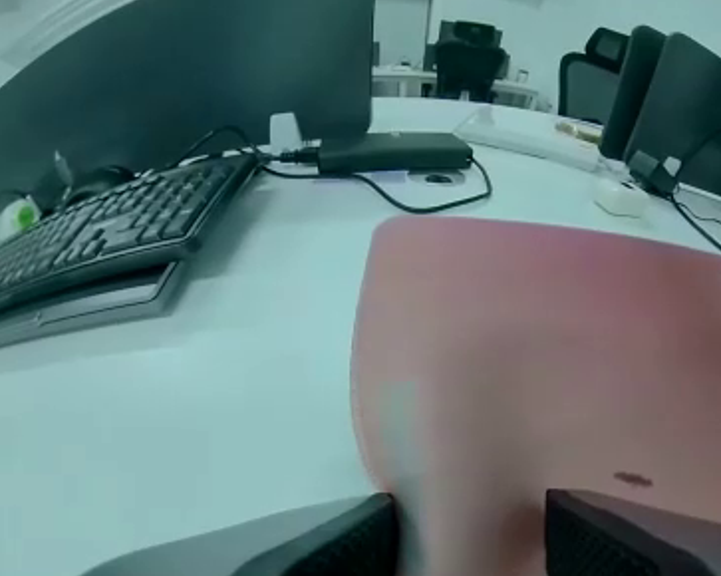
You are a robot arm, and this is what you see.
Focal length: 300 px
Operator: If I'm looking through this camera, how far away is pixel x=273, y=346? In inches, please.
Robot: About 7 inches.
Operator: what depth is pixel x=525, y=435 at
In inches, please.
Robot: About 4 inches.
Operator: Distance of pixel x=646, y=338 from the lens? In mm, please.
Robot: About 127 millimeters.
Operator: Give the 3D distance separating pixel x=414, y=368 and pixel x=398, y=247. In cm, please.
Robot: About 11 centimeters.
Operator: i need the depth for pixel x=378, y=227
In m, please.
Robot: About 0.25 meters.
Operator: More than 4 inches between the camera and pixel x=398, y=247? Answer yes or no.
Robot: Yes.
